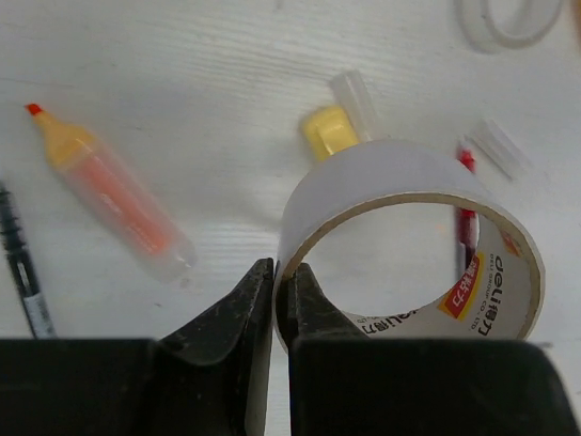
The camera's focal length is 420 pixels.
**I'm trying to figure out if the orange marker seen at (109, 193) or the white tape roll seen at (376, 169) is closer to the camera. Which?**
The white tape roll

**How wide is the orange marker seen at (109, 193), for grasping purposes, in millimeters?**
Approximately 26 millimeters

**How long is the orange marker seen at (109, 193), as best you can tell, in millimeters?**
Approximately 103 millimeters

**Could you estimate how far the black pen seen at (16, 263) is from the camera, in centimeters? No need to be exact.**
Approximately 20 centimeters

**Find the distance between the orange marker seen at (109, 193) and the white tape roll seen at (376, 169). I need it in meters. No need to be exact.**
Approximately 0.13 meters

